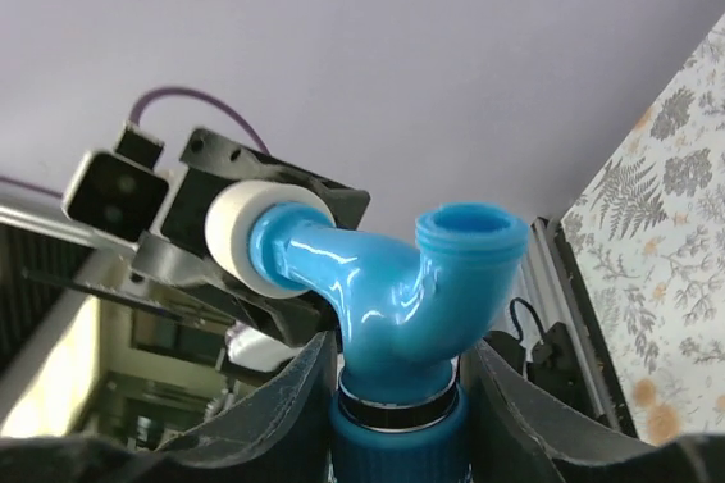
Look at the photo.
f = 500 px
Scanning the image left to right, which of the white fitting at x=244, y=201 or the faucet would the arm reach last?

The faucet.

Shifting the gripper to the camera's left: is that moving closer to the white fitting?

Yes.

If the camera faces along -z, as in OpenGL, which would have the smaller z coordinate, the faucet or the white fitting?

The white fitting.

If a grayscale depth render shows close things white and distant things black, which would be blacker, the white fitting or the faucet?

The white fitting.

